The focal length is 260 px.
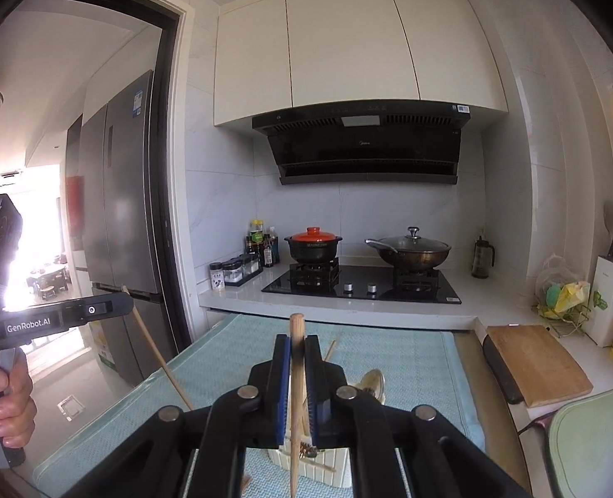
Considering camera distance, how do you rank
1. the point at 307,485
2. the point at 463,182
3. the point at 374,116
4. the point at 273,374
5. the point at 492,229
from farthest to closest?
the point at 463,182 > the point at 492,229 > the point at 374,116 > the point at 307,485 > the point at 273,374

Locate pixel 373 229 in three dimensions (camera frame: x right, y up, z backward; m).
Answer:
(0.338, 0.102, -1.276)

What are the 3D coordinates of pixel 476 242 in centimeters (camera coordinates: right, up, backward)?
(80.8, 5.0, -102.3)

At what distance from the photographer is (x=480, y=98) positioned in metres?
0.680

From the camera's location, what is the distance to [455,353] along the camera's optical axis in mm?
574

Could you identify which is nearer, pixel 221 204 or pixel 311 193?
pixel 221 204

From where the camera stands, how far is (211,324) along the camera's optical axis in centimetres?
98.6

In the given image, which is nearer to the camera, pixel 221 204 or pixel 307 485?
pixel 307 485

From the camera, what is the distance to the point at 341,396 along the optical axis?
7.1cm

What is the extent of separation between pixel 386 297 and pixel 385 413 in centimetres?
85.0

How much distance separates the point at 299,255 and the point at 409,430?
3.331 feet

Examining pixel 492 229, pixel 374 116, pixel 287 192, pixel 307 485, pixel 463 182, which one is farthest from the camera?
pixel 287 192

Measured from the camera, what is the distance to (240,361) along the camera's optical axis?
0.613 meters

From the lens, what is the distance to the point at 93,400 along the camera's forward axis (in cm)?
121.8

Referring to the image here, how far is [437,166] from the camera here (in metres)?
1.037

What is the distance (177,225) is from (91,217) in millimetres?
825

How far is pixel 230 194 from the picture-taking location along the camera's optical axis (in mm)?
1181

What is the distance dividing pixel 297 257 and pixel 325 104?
638 mm

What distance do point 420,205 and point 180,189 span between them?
3.541 feet

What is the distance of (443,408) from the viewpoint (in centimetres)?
39.8

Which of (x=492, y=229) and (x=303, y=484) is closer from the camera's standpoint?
(x=303, y=484)

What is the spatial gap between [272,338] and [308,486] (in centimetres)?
48.6

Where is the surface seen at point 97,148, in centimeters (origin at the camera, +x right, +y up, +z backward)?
(-114.3, 60.3, -98.9)
